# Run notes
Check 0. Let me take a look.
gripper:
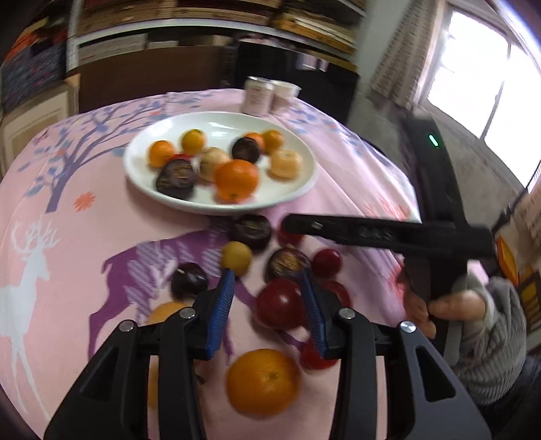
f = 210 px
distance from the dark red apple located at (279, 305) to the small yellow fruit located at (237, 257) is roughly five centimetres
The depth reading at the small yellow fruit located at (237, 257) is sixteen centimetres.
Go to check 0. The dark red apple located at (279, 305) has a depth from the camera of thirteen centimetres.
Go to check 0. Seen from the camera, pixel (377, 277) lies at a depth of twenty centimetres.
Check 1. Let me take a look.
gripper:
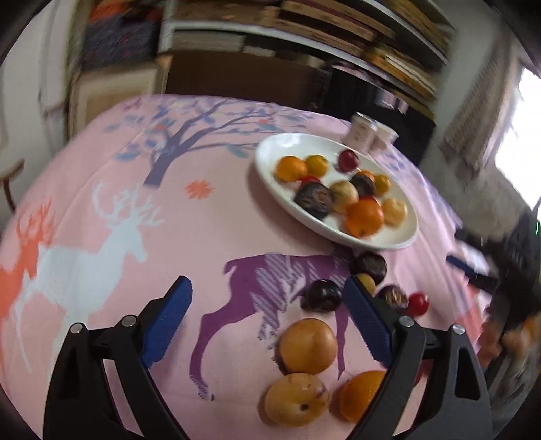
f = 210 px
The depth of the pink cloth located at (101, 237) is fifteen centimetres.
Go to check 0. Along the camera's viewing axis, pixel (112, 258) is fifteen centimetres out.
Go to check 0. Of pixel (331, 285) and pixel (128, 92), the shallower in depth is pixel (331, 285).
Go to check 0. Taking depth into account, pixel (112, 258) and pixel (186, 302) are nine centimetres apart.
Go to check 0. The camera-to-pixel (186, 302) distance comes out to fourteen centimetres.
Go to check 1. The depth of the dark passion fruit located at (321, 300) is fifteen centimetres.
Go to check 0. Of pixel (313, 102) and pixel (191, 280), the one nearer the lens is pixel (191, 280).
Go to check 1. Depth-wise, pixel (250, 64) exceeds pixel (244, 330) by seventy-two centimetres.
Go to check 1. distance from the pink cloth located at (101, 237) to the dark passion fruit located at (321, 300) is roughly twenty-one centimetres
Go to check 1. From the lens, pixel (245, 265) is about eighteen centimetres away.
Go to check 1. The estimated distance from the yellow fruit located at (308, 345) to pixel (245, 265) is nine centimetres.
